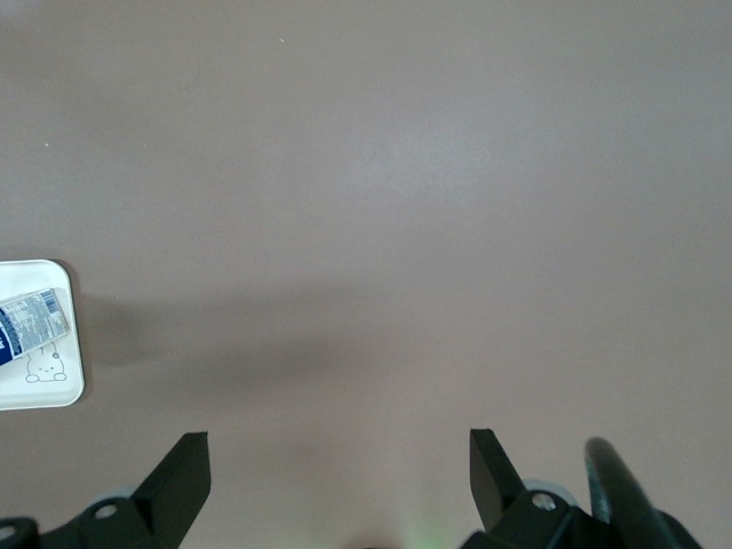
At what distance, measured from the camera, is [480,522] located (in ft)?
2.311

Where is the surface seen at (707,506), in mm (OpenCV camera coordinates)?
(543, 369, 706)

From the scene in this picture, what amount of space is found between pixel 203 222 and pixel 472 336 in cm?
42.8

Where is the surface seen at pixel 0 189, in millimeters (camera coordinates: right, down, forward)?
(-520, -123, 619)

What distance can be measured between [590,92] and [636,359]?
1.319ft

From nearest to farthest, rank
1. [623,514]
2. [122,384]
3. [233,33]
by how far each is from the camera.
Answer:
[623,514]
[233,33]
[122,384]

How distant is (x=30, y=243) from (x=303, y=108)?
0.438 meters

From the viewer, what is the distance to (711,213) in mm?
642

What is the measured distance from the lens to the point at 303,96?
0.611 m

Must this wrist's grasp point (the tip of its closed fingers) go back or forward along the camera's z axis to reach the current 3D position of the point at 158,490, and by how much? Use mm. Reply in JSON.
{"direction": "back", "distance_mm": 50}

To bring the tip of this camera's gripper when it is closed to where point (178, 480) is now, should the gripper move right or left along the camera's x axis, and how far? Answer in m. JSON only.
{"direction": "left", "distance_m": 0.043}

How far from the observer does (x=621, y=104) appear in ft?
2.030

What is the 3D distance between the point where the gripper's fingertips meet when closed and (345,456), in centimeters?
56.6

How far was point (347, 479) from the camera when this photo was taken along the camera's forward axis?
68.9 cm

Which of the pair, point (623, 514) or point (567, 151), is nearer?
point (623, 514)

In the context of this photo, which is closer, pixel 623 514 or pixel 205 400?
pixel 623 514

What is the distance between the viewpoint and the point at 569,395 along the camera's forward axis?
677 mm

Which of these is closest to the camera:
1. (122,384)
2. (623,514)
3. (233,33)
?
(623,514)

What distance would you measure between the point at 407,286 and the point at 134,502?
55.3 centimetres

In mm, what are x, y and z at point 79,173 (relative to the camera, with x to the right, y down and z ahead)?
(-408, -145, 619)

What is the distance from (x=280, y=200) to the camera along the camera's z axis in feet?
2.066

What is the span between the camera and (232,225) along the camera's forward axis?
2.076 ft

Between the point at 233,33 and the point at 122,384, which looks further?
the point at 122,384

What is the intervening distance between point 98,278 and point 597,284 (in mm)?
732

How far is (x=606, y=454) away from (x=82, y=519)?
0.424 ft

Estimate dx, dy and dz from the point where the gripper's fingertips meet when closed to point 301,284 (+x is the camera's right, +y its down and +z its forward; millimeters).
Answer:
(-88, -48, 482)

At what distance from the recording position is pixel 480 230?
2.099ft
